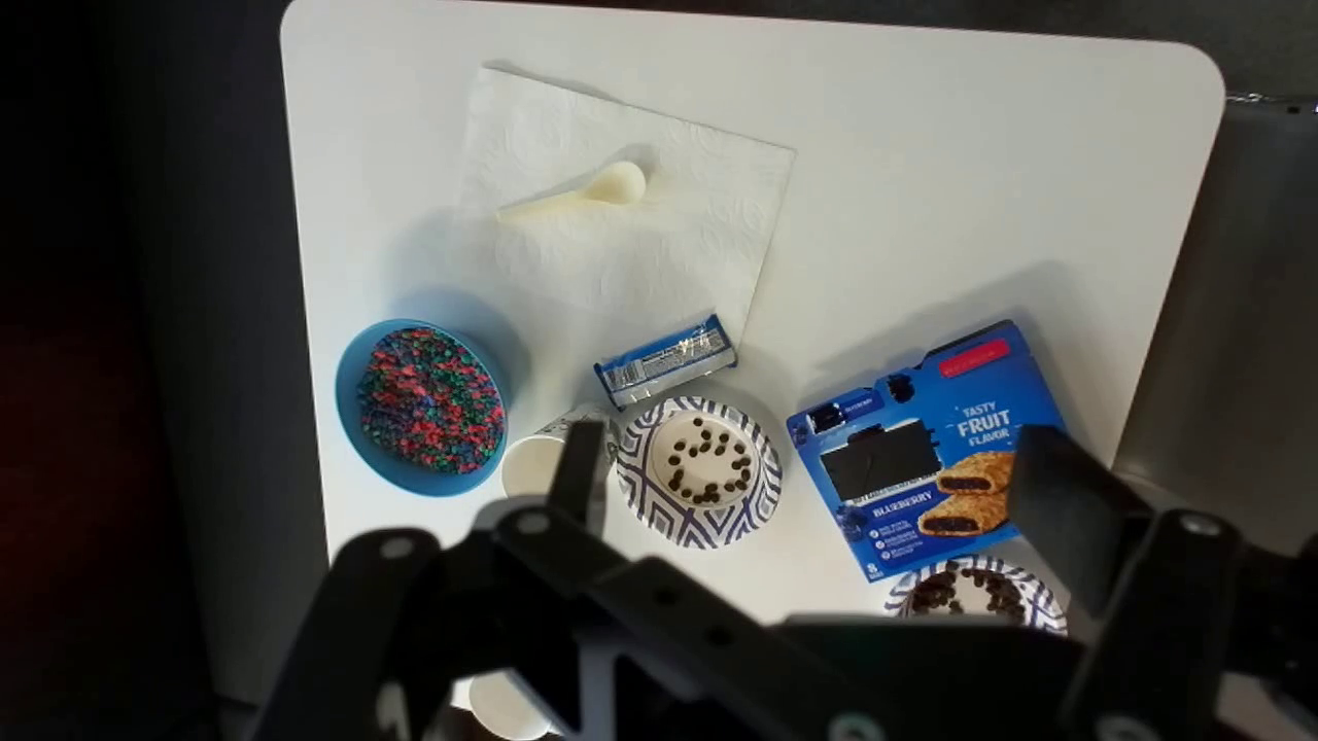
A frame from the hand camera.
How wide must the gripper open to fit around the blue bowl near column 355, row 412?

approx. 16.3 cm

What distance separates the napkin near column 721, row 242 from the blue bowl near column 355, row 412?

approx. 39.3 cm

